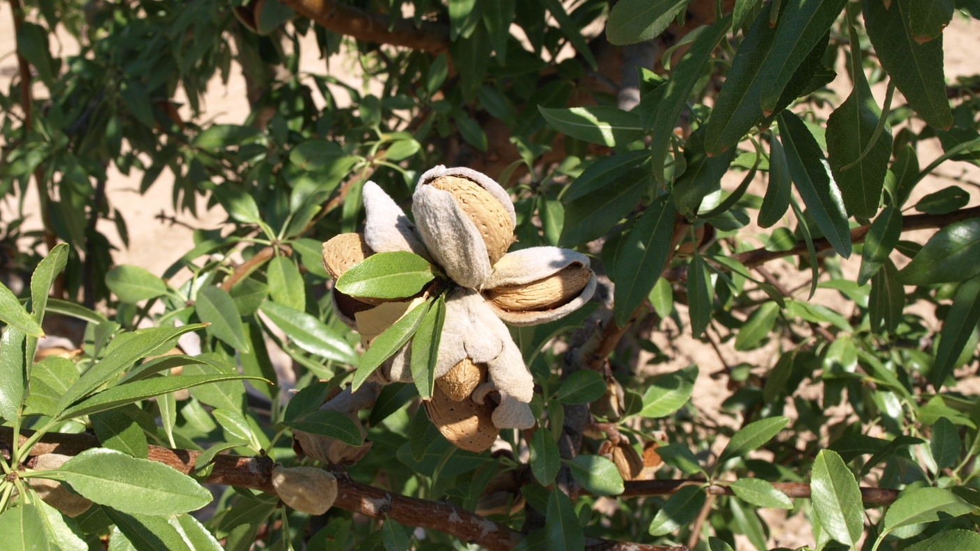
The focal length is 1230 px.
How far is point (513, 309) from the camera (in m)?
0.386
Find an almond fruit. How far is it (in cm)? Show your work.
Position in the image: (542, 290)
Opposite edges: (492, 301), (589, 279)
Span in pixels = sqrt((589 - 492)^2 + (301 - 279)^2) = 99 px
True span ≈ 3.1 cm
Depth = focal length * true span / span in pixels = 1230 * 3.1 / 99 = 38.5 cm
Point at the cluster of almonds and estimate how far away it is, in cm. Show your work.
Position in the image: (469, 303)
Opposite edges: (438, 429), (478, 172)
Span in pixels = sqrt((478 - 438)^2 + (429 - 172)^2) = 260 px
True span ≈ 8.0 cm
Depth = focal length * true span / span in pixels = 1230 * 8.0 / 260 = 37.8 cm
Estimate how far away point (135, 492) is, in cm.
34.7
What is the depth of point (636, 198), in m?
0.488
